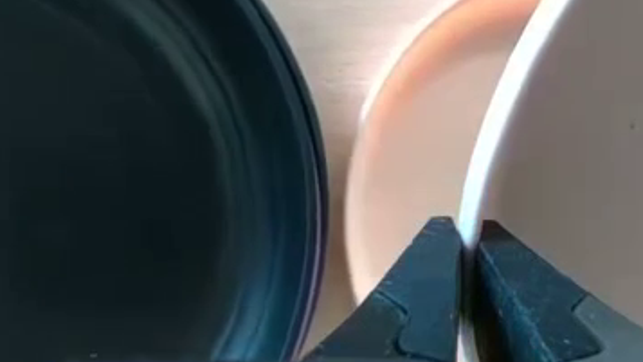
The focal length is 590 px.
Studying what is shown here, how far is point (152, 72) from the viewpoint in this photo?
0.17m

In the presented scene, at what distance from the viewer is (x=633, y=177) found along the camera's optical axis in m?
0.11

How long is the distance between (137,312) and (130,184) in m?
0.04

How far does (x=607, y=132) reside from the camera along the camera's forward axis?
105 millimetres

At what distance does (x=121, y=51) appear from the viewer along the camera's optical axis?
17.1 centimetres

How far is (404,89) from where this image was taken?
0.21 metres

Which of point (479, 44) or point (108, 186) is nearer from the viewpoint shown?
point (108, 186)

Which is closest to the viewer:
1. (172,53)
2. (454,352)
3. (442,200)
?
(454,352)

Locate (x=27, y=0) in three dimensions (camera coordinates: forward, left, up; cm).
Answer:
(16.7, 7.7, 4.9)

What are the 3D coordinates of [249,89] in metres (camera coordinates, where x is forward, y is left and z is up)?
(0.170, 0.020, 0.026)

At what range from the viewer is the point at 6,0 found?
6.53 inches

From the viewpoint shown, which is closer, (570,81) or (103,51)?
(570,81)

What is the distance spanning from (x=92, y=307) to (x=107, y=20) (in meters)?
0.08

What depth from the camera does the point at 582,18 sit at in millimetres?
92

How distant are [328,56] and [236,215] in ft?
0.23

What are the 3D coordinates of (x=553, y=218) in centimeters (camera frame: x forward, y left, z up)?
(11.0, -4.6, -0.8)

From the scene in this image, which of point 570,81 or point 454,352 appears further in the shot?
point 570,81

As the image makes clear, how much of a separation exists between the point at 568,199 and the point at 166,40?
11.7 cm

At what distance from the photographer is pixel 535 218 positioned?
0.358ft

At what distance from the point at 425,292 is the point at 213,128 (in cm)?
11.3

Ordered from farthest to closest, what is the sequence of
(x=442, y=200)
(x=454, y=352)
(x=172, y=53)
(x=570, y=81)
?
(x=442, y=200) > (x=172, y=53) > (x=570, y=81) > (x=454, y=352)

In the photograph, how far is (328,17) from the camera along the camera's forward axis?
0.21 metres

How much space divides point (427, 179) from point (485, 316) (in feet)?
0.44
